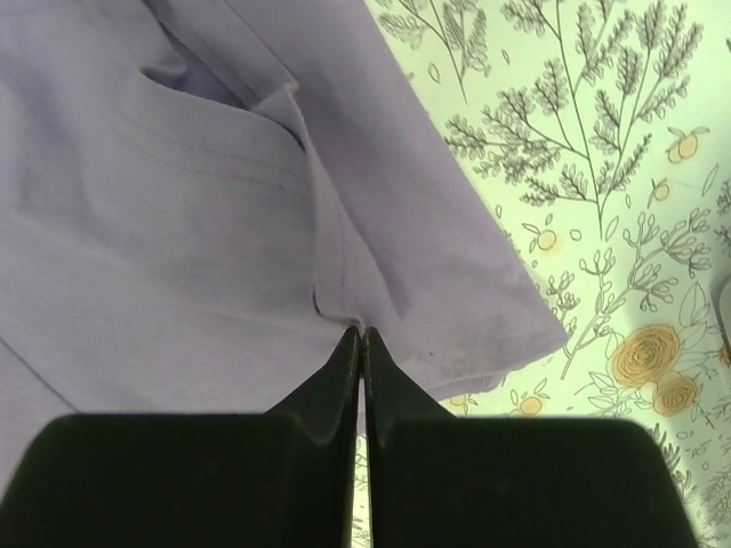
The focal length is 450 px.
Please tell me the depth of pixel x=537, y=333 as seen from the camera.
1. 191 millimeters
2. 414 millimeters
1
Is pixel x=551, y=30 or pixel x=600, y=179 the nearer one?
1. pixel x=600, y=179
2. pixel x=551, y=30
2
pixel x=142, y=200 or pixel x=319, y=309 nearer to camera
1. pixel x=142, y=200
2. pixel x=319, y=309
1
Tell me the distance between the camera and pixel x=403, y=273.
1. 89 millimeters
2. 182 millimeters
2
In this image, is pixel x=676, y=66 over 300 millimeters away from the camera?
1. No
2. Yes
1
If you stretched a string from pixel x=600, y=179 straight to pixel x=142, y=200, how long would it be?
1. 127 millimeters
2. 253 millimeters
3. 356 millimeters
4. 179 millimeters
4
